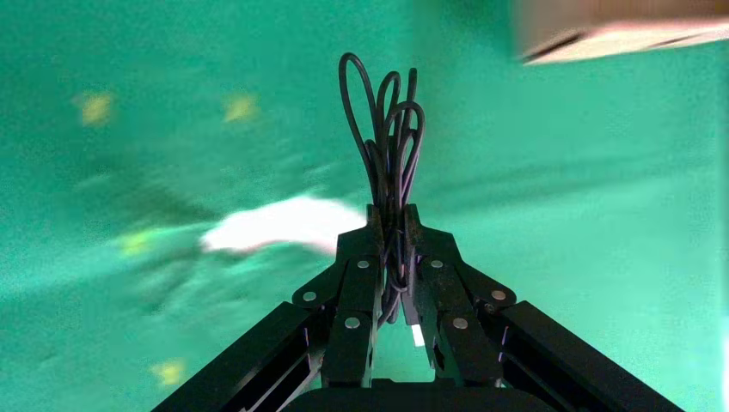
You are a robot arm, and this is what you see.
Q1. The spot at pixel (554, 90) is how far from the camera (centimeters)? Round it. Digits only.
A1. 24

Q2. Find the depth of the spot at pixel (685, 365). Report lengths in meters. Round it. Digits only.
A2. 0.30

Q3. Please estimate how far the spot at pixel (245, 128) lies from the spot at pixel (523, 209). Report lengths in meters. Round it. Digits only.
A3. 0.18

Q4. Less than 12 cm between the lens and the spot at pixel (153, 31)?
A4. no

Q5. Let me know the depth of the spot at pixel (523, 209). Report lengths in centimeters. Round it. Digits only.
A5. 25

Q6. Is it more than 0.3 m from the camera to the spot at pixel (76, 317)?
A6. no

